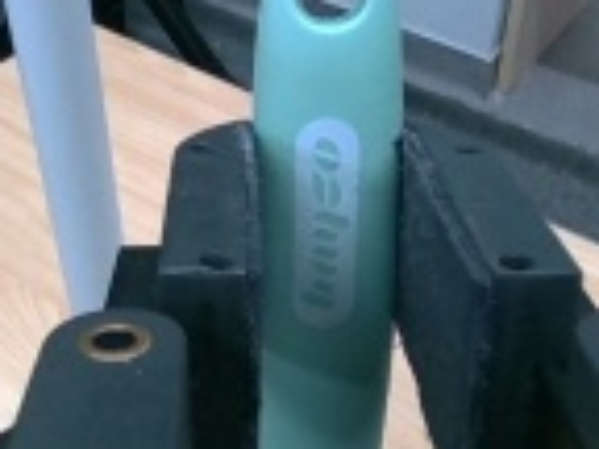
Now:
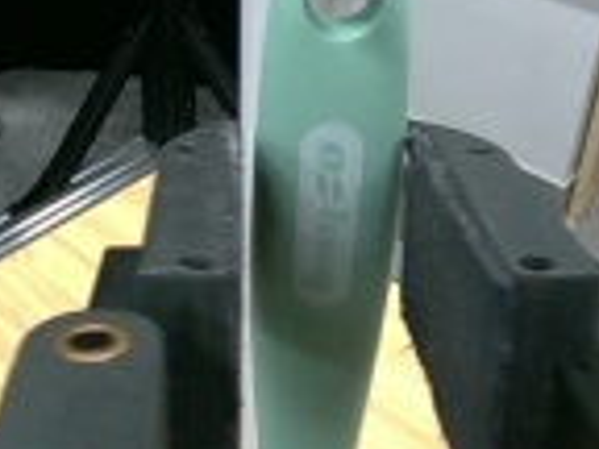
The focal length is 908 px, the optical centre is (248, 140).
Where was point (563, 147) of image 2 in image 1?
[487, 21]
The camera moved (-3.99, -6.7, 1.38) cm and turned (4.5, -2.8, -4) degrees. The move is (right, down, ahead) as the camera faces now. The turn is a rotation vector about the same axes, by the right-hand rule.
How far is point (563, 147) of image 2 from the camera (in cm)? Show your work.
Same point in image 1: (487, 21)
Lens distortion: small
Without the rotation = (487, 21) rotated by (-4.5, 2.8, 4) degrees = (539, 110)
Parallax in y = 110 − 147 = -37 px
Pixels from centre = 110 − 140 = -30 px
Depth = (focal length × move down − pixels from centre × move ahead) / parallax = (908 × (-6.7) − (-30) × 1.38) / (-37) = (-6083.6 − (-41.4)) / (-37) = -6042.2 / (-37) = 163.3 cm
